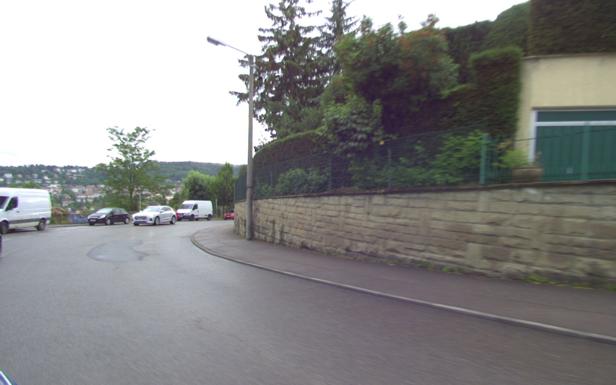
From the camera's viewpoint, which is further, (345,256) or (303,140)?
(303,140)

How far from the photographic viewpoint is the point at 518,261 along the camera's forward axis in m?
7.16

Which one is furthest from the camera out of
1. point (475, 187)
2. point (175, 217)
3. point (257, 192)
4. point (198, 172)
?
point (198, 172)

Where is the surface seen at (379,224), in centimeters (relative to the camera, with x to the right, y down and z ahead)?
(185, 82, 977)

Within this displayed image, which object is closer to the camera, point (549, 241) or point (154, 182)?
point (549, 241)

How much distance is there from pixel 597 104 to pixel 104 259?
498 inches

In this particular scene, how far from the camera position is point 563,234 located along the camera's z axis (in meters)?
6.67

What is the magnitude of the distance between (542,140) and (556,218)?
2099mm

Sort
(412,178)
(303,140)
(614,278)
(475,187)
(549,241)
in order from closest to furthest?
(614,278), (549,241), (475,187), (412,178), (303,140)

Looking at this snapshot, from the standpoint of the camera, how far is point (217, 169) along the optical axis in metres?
57.0

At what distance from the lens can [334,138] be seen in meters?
12.4

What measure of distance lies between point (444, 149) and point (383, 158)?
6.24ft

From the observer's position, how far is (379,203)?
32.2 feet

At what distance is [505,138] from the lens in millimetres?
7489

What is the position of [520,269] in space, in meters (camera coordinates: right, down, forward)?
(4.11, 1.46, 7.22)

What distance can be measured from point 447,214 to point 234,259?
6002 mm

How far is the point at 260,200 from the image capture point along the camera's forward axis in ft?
53.6

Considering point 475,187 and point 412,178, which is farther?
point 412,178

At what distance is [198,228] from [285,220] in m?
13.1

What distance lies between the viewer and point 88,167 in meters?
43.1

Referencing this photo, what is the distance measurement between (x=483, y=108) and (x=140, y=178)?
4227cm

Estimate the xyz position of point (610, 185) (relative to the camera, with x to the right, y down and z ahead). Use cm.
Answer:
(503, -11, 622)

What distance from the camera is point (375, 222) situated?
9957mm
